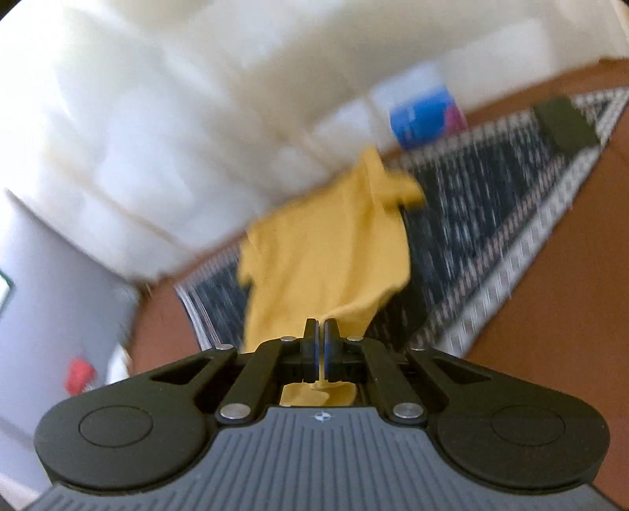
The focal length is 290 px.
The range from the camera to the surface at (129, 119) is fifty-four centimetres.
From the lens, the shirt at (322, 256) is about forty-three centimetres away.
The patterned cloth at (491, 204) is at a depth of thirty centimetres.
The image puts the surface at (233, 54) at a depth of forty-three centimetres.
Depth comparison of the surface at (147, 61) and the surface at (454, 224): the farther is the surface at (147, 61).
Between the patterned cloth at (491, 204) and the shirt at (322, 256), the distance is twenty-five centimetres.
